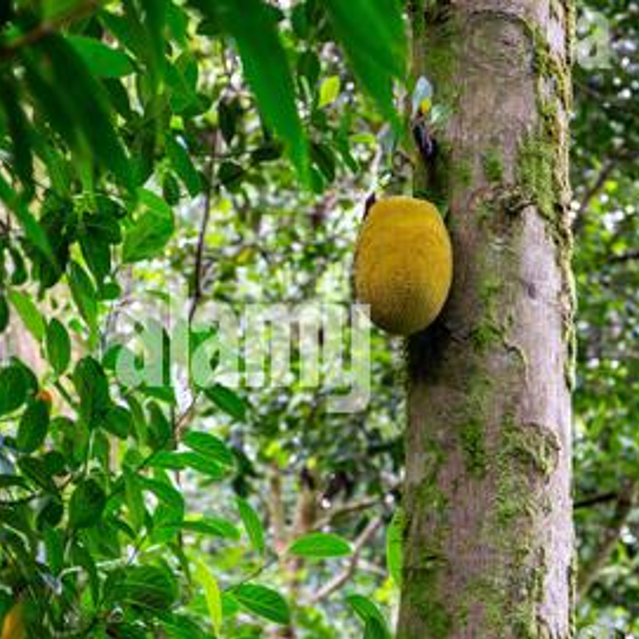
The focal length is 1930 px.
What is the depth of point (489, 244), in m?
4.358
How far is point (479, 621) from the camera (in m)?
4.090
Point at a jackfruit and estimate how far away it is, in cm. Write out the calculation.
Position in the image: (404, 265)
Edges: (402, 333), (404, 196)
Apparent size = √((404 - 402)² + (333 - 196)²) = 137 px
Real size ≈ 30.3 cm
Depth = focal length × real size / apparent size = 1930 × 30.3 / 137 = 426.9 cm
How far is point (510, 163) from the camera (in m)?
4.407
